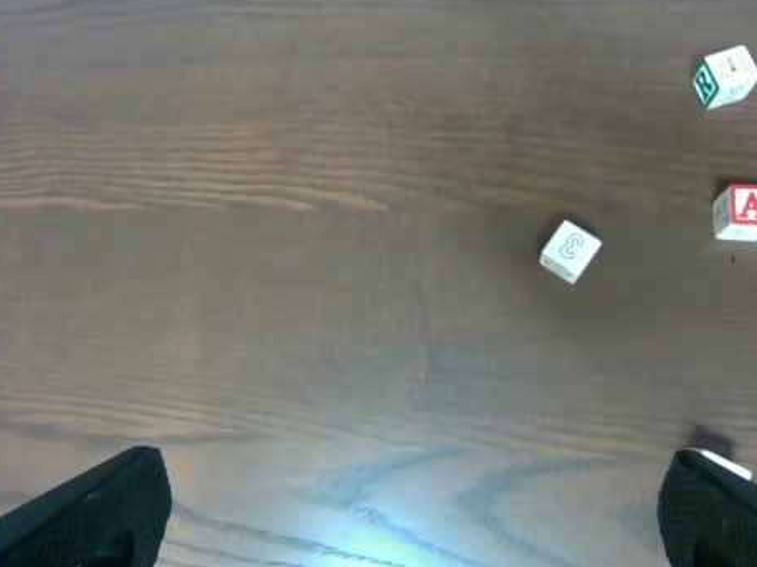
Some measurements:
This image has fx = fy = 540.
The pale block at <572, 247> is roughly 2.9 cm across.
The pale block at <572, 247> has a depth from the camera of 37.3 cm.
